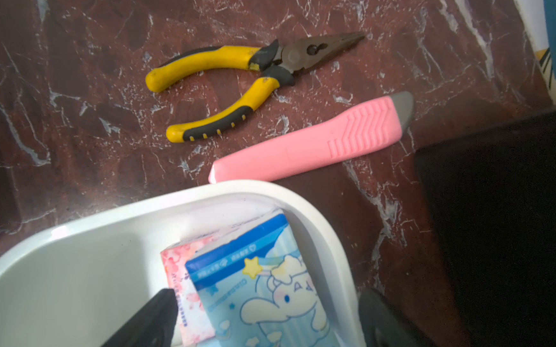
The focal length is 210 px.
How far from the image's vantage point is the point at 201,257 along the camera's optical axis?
0.321 ft

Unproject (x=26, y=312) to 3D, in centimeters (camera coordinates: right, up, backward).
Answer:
(-12.2, -6.3, -9.6)

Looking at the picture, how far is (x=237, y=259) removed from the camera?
9.8 centimetres

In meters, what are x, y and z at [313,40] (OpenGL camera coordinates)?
(0.026, 0.091, -0.162)

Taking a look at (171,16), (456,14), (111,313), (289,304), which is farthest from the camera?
(456,14)

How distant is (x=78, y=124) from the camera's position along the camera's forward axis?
148 mm

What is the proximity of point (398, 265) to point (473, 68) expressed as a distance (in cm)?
16.4

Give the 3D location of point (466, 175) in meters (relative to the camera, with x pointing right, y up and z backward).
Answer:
(0.110, -0.001, -0.133)

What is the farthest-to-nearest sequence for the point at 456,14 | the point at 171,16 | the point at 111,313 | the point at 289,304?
1. the point at 456,14
2. the point at 171,16
3. the point at 111,313
4. the point at 289,304

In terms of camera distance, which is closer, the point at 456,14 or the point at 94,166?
the point at 94,166

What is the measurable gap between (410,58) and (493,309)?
17.4 cm

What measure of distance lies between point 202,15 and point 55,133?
134mm

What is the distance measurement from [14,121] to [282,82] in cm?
19.2

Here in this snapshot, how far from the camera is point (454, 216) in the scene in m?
0.15

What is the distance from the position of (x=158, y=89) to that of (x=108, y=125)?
0.04 meters

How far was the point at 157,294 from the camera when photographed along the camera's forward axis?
8.4 centimetres

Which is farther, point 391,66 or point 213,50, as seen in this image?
point 391,66

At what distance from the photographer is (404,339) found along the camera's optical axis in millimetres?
68

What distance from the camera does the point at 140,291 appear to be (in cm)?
14.2

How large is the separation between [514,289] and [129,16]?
29.5cm

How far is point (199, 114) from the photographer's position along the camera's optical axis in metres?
0.16

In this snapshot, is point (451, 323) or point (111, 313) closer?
point (111, 313)

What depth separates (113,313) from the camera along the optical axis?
5.34 inches
